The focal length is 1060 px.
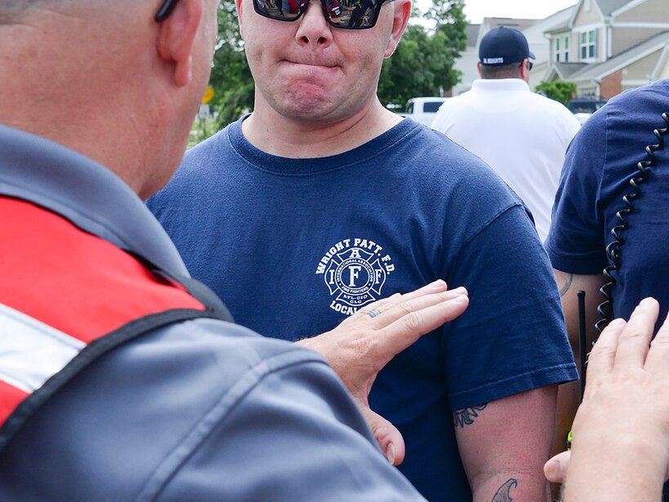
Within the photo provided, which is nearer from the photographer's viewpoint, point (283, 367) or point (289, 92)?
point (283, 367)

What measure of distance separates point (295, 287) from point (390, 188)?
38cm

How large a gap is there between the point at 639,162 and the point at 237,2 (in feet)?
4.55

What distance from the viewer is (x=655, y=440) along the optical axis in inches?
65.3

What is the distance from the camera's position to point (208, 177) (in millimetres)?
3254

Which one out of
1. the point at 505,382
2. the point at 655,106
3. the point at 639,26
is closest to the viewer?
the point at 505,382

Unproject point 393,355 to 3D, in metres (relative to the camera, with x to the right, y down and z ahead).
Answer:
(0.13, 0.22, 2.24)

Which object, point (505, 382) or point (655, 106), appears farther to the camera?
point (655, 106)

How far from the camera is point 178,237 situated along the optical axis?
318 centimetres

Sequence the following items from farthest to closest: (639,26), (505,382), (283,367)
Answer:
(639,26) > (505,382) > (283,367)

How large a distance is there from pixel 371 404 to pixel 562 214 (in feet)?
3.42

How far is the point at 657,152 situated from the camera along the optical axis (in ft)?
10.7

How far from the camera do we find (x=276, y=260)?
300cm

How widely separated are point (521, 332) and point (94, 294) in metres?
1.73

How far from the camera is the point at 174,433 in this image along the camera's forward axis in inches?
47.3

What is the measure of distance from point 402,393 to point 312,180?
66cm

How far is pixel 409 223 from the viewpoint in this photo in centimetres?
292

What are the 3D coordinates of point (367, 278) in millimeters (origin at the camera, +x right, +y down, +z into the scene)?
(92, 72, 2899)

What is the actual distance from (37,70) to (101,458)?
22.6 inches

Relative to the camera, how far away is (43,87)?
1503mm

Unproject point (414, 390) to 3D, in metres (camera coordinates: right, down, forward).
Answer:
(0.22, 0.38, 2.90)

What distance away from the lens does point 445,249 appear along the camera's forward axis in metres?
2.92

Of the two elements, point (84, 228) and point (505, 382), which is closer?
point (84, 228)
